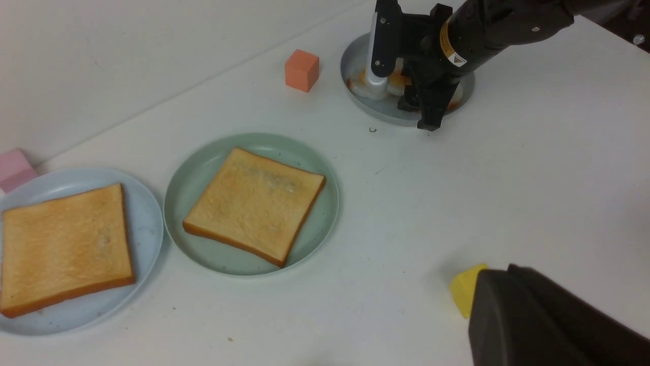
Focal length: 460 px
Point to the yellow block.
(464, 286)

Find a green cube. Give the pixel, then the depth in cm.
I can't spot any green cube.

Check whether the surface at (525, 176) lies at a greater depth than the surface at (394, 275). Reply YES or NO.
YES

